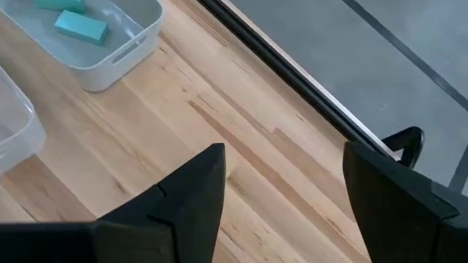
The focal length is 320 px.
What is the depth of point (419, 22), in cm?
206.6
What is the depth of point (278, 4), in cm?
176.9
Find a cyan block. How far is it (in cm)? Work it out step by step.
Position in the image: (78, 26)
Edges: (58, 19), (104, 35)
Size in the image = sqrt((104 - 58)^2 + (35 - 19)^2) = 49 px
Actual size: about 6.3 cm
Depth = focal length * actual size / size in the image = 320 * 6.3 / 49 = 41.1 cm
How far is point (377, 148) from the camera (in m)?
0.51
